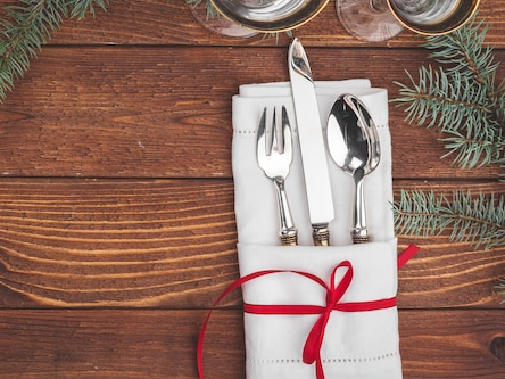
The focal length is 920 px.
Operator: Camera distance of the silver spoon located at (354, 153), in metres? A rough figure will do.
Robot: 0.71 metres
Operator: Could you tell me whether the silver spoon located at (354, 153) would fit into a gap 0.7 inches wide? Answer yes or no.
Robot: no
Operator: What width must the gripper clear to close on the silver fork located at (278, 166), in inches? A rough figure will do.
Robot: 1 inch
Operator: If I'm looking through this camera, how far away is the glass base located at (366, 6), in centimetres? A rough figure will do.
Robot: 73 centimetres
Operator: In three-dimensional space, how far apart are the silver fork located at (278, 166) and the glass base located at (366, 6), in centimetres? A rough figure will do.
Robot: 15 centimetres
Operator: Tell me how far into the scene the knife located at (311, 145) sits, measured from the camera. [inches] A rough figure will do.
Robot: 28 inches
